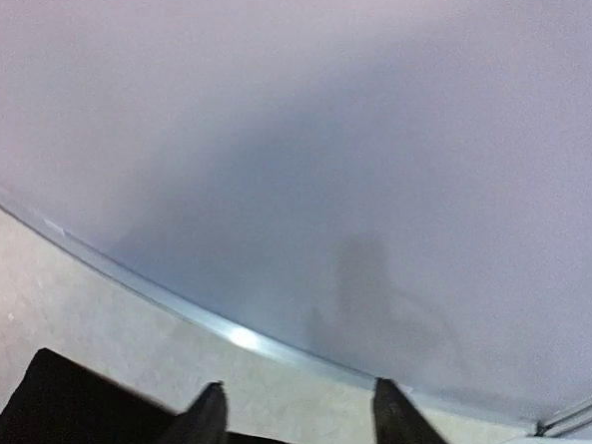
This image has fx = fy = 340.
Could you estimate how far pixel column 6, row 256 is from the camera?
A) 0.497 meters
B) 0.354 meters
B
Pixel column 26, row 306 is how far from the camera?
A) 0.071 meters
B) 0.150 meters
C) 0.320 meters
C
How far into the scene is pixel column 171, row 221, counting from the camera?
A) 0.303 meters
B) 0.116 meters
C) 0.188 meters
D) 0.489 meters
A
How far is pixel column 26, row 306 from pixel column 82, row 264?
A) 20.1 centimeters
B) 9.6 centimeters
B
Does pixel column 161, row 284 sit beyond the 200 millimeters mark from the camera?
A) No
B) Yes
B
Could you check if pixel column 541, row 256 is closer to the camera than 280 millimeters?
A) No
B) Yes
B
